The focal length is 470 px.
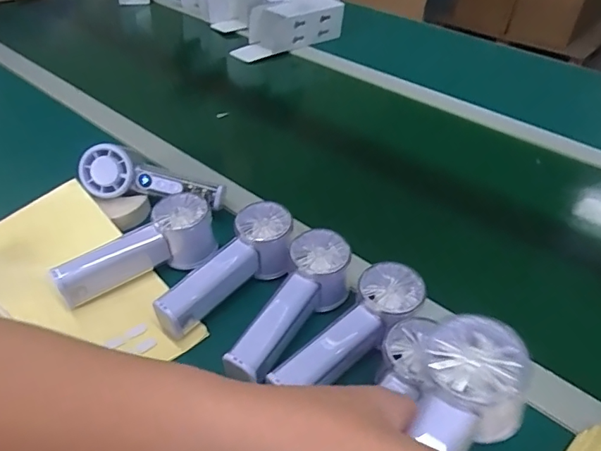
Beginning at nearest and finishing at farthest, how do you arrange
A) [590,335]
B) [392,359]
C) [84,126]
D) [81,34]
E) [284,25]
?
[392,359], [590,335], [84,126], [284,25], [81,34]

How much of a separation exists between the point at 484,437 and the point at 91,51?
1.336 metres

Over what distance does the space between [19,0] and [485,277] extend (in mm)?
1223

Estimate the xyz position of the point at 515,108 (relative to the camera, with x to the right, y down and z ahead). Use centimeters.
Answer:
(45.3, -24.6, 100.9)

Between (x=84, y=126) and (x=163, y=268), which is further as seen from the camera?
(x=84, y=126)

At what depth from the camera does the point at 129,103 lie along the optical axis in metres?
1.460

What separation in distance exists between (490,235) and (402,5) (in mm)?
1498

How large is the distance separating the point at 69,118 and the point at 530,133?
2.430 ft

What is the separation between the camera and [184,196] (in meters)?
0.472

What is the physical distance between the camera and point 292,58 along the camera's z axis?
97.4 centimetres

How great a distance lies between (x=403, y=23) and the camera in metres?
1.016

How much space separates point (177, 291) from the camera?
406mm

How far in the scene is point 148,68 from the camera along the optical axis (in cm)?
136.8

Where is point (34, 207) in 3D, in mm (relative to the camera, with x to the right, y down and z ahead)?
(-287, -19, 508)

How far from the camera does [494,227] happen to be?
0.743 m

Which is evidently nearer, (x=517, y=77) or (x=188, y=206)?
(x=188, y=206)

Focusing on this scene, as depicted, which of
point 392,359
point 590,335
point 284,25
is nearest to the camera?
point 392,359

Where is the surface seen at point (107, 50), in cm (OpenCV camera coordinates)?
(-52.0, -47.1, 127.4)

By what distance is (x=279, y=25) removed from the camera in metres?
0.927

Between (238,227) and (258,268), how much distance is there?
0.044 meters

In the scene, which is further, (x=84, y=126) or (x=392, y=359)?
(x=84, y=126)

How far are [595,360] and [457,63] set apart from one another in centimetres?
61.4

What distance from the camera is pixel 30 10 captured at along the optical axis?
1163 millimetres
